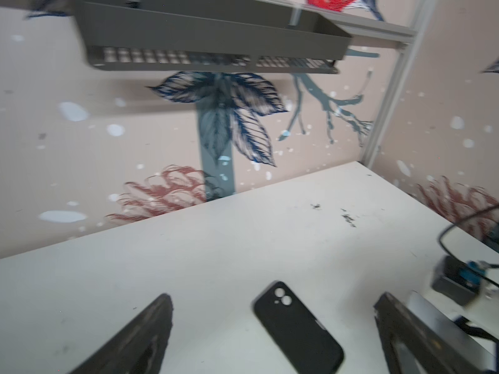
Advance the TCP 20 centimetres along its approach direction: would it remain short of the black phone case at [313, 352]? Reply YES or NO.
NO
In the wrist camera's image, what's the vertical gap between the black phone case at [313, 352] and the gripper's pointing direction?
27.5 centimetres down
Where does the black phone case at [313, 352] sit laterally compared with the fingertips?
6.3 centimetres to the right
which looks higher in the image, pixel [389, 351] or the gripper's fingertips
the gripper's fingertips
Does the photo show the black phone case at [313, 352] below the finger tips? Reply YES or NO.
YES
